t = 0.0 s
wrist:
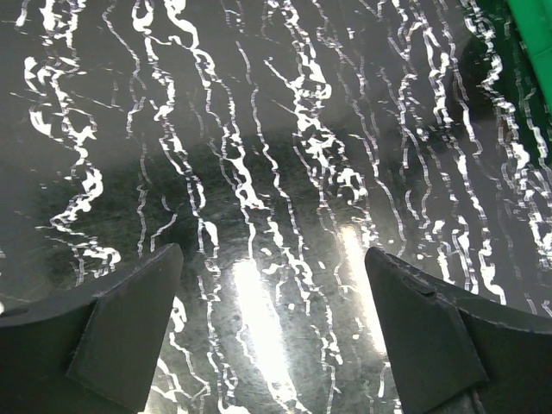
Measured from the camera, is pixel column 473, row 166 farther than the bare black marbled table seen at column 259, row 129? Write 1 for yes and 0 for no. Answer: 1
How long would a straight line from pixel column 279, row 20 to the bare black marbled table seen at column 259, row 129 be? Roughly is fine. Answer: 148 millimetres
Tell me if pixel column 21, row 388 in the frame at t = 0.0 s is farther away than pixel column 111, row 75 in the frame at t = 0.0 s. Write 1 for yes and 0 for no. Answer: 0
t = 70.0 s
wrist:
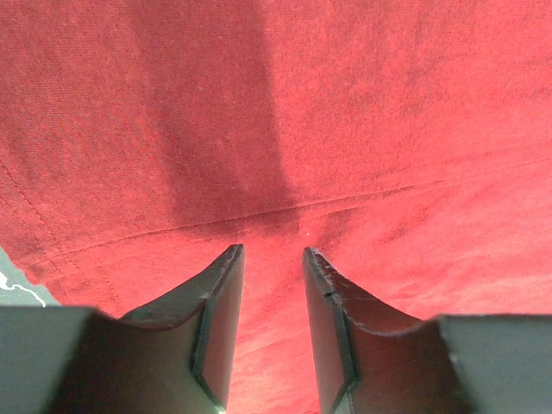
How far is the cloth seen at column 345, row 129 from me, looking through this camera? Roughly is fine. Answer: 133 millimetres
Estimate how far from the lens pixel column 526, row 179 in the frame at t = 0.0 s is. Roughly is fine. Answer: 523 millimetres
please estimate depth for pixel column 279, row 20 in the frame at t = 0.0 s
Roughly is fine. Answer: 416 millimetres
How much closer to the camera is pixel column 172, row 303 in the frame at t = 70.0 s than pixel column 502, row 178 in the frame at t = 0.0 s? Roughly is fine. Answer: 423 millimetres
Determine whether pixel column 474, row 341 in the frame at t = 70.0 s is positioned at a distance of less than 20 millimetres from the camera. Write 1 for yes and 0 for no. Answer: 0
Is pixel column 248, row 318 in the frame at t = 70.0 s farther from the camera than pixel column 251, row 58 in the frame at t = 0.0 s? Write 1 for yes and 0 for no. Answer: 0
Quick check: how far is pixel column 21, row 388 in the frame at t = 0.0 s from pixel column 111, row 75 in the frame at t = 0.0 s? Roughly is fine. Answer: 354 millimetres
